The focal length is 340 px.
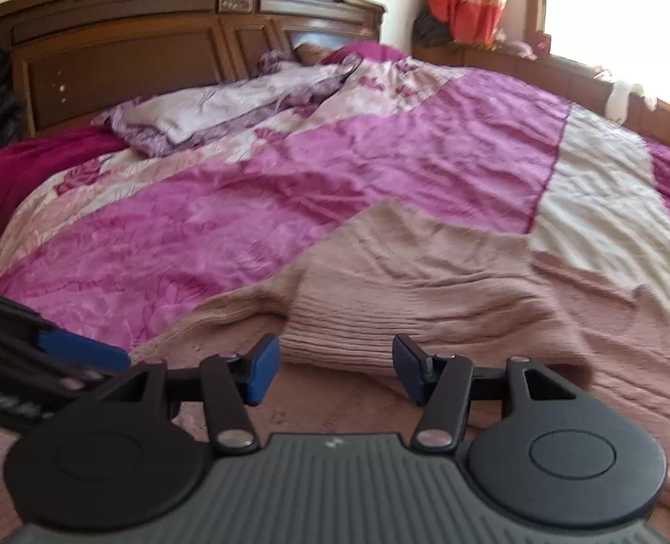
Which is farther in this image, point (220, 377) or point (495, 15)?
point (495, 15)

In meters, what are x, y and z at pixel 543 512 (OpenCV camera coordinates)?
(0.031, 0.037, 0.035)

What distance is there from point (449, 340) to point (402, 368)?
8.2cm

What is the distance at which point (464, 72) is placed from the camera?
1073 mm

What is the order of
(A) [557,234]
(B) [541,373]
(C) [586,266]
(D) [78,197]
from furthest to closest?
1. (D) [78,197]
2. (A) [557,234]
3. (C) [586,266]
4. (B) [541,373]

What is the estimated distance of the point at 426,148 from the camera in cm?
57.0

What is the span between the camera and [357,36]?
5.026 feet

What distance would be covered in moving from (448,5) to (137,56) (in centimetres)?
209.1

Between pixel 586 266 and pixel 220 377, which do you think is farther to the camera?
pixel 586 266

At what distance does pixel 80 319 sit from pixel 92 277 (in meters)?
0.059

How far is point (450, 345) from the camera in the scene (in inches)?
7.17

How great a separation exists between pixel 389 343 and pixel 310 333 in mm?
46

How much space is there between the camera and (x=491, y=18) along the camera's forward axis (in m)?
1.664

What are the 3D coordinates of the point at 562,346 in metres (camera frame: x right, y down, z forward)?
(0.116, 0.039, 0.144)

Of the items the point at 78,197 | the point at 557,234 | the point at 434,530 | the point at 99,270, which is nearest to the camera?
the point at 434,530

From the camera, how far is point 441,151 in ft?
1.828

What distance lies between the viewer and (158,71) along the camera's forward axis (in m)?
0.841

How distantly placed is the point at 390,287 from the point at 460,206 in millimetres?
215

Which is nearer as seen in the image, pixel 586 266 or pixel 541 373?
pixel 541 373

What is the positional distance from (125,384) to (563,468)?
99 millimetres

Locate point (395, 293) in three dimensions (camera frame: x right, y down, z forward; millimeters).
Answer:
(41, 15, 231)

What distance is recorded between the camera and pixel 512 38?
183.1 centimetres

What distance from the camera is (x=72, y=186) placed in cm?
41.5
